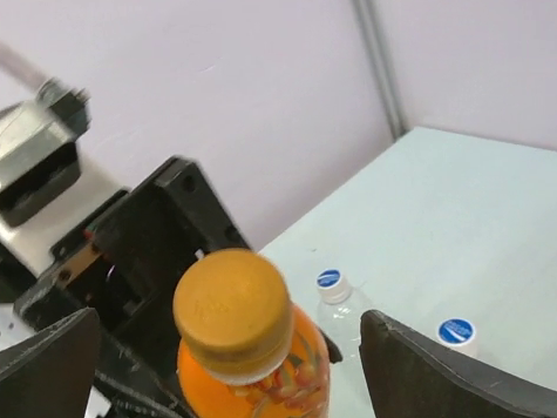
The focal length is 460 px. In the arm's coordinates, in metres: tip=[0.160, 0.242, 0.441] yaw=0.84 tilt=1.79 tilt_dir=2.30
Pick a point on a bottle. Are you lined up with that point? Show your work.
Bottle: pixel (253, 365)
Going straight down, the gripper lands at: (227, 320)
Offset right in the image ≈ 0.003 m
Offset up in the image ≈ -0.011 m
Image right, in the arm's axes = (cos(yaw), sin(yaw)) = (cos(0.84), sin(0.84)) = (0.667, 0.745)
Image up, in the arm's axes = (-sin(yaw), cos(yaw)) = (-0.745, 0.667)
Move = offset right × image right + offset up × image up = 0.003 × (0.667, 0.745) + (-0.011) × (-0.745, 0.667) = (0.010, -0.005) m
New position = tip + move = (0.160, 0.242) + (0.010, -0.005) = (0.170, 0.237) m
Distance to move = √(0.010² + (-0.005)²) = 0.011 m
Lined up (within 0.02 m)? 0.011 < 0.02, so yes
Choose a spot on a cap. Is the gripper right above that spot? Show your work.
Cap: pixel (334, 289)
Going straight down, the gripper lands at: (227, 320)
Offset right in the image ≈ 0.007 m
Offset up in the image ≈ 0.240 m
Image right, in the arm's axes = (cos(yaw), sin(yaw)) = (cos(0.84), sin(0.84)) = (0.667, 0.745)
Image up, in the arm's axes = (-sin(yaw), cos(yaw)) = (-0.745, 0.667)
Move = offset right × image right + offset up × image up = 0.007 × (0.667, 0.745) + 0.240 × (-0.745, 0.667) = (-0.174, 0.165) m
New position = tip + move = (0.160, 0.242) + (-0.174, 0.165) = (-0.014, 0.407) m
Distance to move = √((-0.174)² + 0.165²) = 0.240 m
Lined up (within 0.02 m)? 0.240 ≥ 0.02, so no
